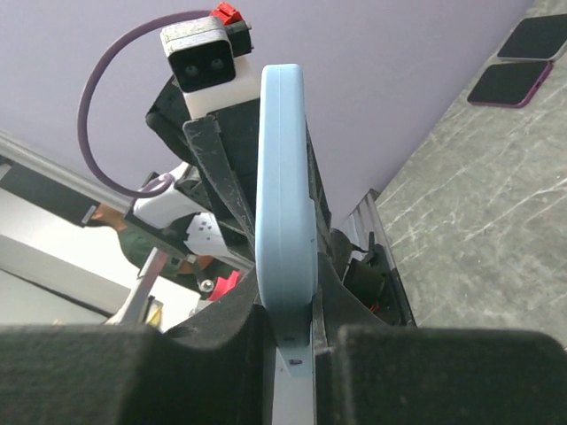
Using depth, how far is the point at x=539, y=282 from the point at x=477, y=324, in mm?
80 mm
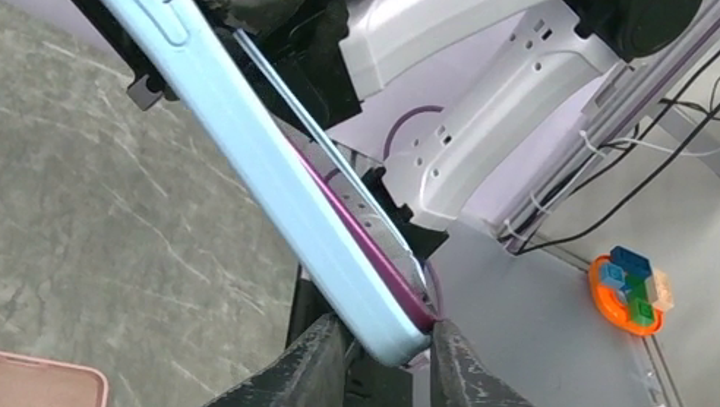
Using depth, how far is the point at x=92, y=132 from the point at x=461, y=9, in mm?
409 mm
